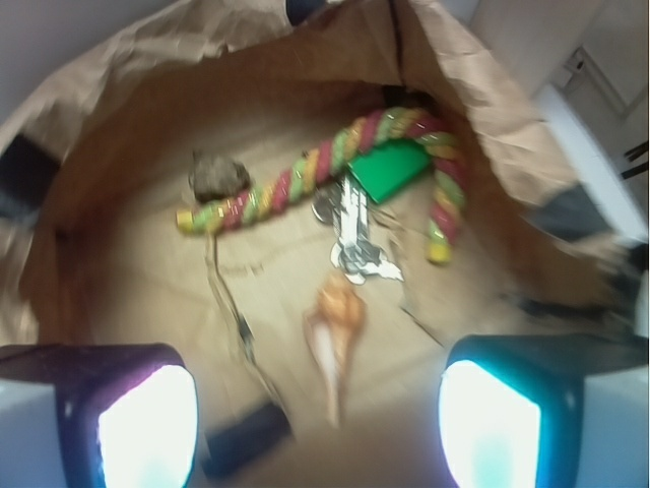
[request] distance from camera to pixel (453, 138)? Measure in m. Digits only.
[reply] 0.187
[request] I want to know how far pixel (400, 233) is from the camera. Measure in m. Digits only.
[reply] 0.210
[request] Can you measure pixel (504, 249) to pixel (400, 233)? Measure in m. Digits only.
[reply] 0.060
